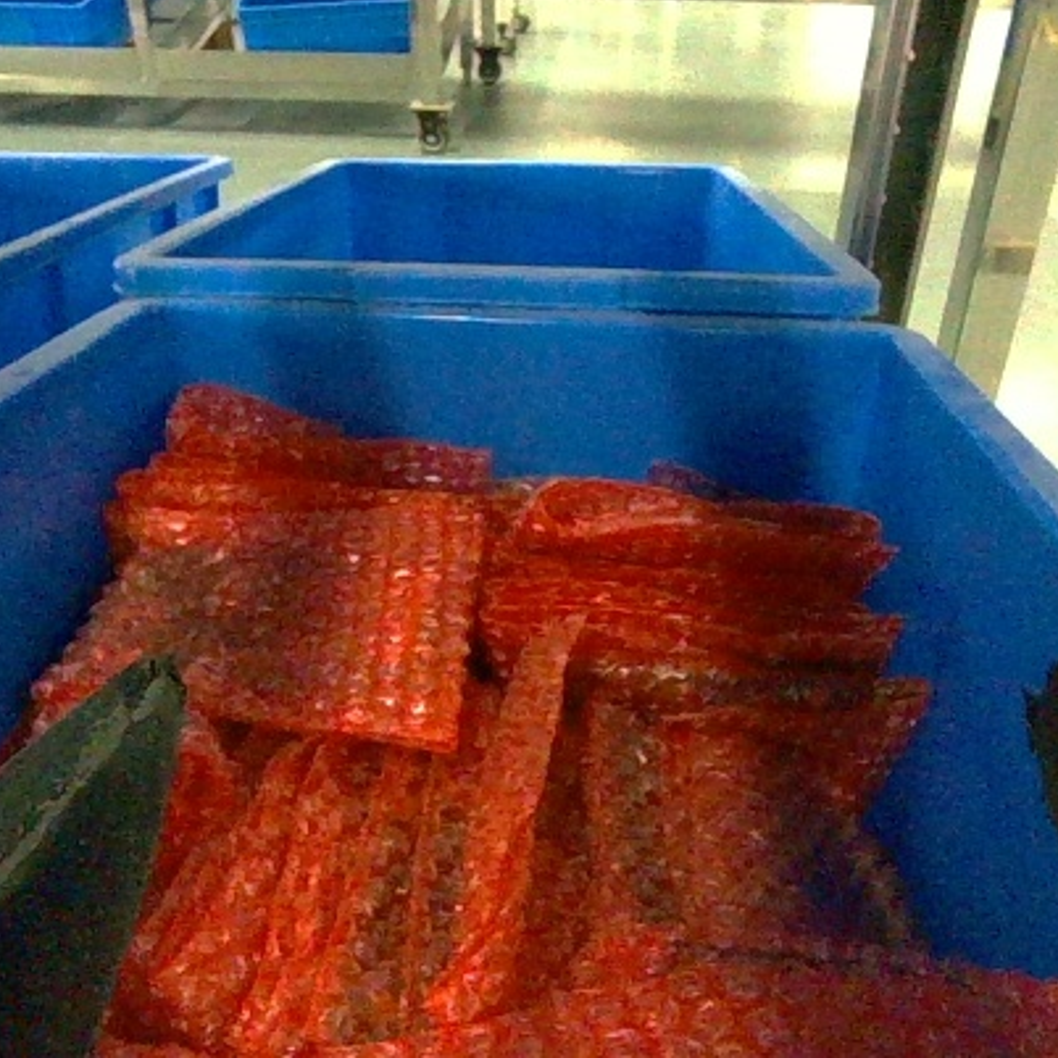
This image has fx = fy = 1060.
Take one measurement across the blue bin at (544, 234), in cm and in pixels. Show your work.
Real size ≈ 35.6 cm
Edges: (189, 225), (831, 243)
Size in the image = √((831 − 189)² + (243 − 225)²) = 642 px
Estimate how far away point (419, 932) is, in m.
0.261
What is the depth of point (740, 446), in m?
0.485
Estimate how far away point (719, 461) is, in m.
0.488
